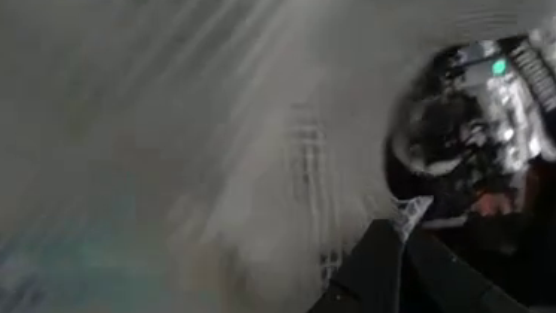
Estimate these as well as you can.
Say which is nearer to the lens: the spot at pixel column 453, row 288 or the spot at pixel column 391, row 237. The spot at pixel column 453, row 288.
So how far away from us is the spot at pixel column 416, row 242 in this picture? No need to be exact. ~89mm.
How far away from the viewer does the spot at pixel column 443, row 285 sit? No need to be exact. ~71mm.
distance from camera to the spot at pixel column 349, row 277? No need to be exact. ~75mm.
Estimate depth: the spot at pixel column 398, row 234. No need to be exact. ~94mm.
